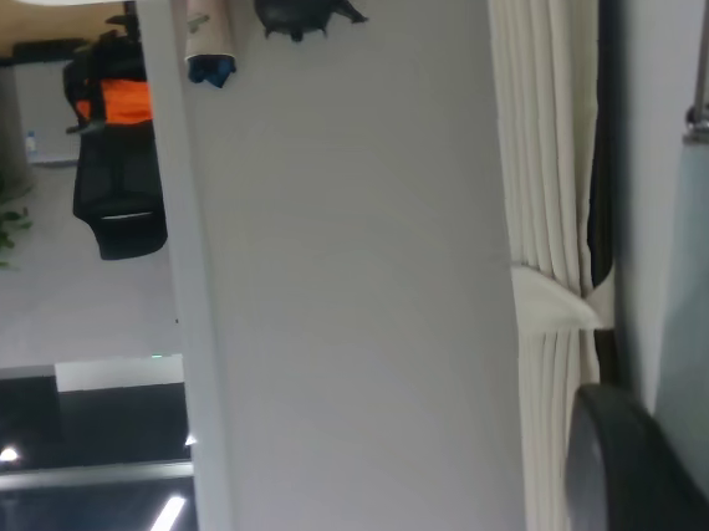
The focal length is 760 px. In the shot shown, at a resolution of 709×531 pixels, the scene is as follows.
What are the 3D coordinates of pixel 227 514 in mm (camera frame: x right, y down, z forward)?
(-265, 518, 1598)

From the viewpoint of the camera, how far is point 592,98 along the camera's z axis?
42.55 inches

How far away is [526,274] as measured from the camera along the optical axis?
1221 millimetres

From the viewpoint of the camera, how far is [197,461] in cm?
157.7

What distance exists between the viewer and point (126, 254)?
342.7 centimetres

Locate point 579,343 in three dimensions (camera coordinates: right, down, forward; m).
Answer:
(0.353, 0.123, 1.194)

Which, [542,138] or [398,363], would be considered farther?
[398,363]

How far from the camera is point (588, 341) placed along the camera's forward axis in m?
1.190

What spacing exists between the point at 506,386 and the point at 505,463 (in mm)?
165

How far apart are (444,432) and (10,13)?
9.546 ft

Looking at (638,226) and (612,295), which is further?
(612,295)

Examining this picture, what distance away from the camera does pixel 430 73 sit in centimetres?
137.1

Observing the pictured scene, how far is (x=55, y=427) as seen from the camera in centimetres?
431.9

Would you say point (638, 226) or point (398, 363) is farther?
point (398, 363)

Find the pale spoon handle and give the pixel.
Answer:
(708,322)

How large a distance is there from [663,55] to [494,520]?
1015 mm

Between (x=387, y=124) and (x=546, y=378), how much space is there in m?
0.534

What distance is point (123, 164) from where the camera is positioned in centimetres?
306.8
